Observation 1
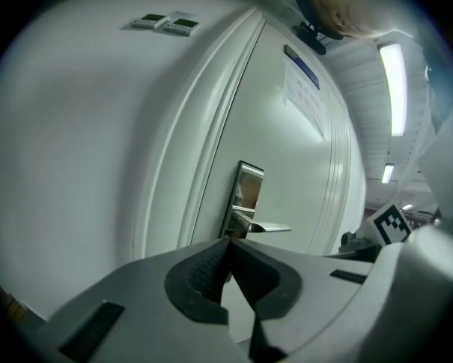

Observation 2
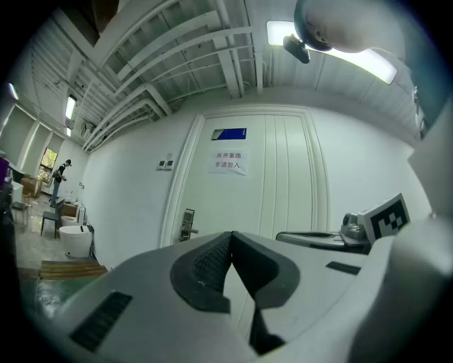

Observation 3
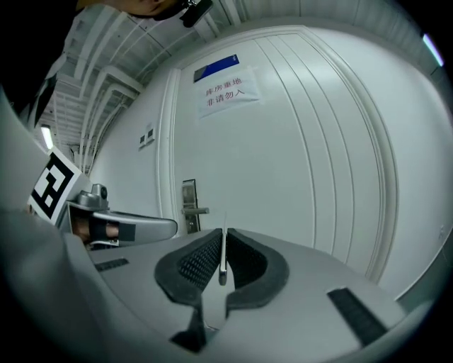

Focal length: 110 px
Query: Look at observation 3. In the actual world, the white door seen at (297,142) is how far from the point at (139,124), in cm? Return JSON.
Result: {"value_cm": 112.5}
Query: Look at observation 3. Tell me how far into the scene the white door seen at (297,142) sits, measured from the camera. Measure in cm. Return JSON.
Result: {"value_cm": 31.4}
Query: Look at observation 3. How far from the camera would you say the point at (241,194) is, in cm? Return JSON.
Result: {"value_cm": 37.5}
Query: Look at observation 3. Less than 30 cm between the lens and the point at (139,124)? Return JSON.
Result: {"value": false}
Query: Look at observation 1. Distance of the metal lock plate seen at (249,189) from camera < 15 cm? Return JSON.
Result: {"value": false}
